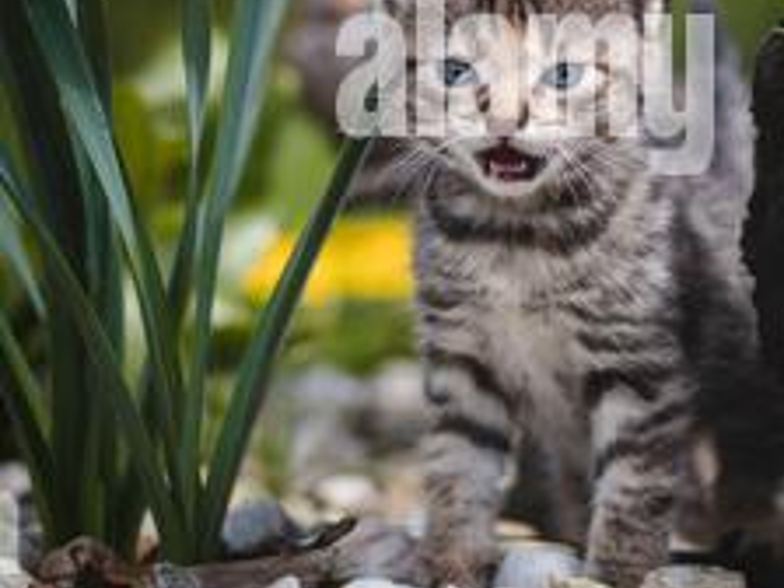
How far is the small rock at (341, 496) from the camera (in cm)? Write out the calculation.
Edges: (313, 496), (379, 496)
Actual span ≈ 2.2 cm
Span in pixels = 379 - 313 = 66 px
Focal length ≈ 2700 px
Distance = focal length * actual span / span in pixels = 2700 * 2.2 / 66 = 90.0 cm
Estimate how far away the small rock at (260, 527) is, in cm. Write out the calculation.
Edges: (221, 530), (299, 530)
Actual span ≈ 2.1 cm
Span in pixels = 299 - 221 = 78 px
Distance = focal length * actual span / span in pixels = 2700 * 2.1 / 78 = 72.7 cm
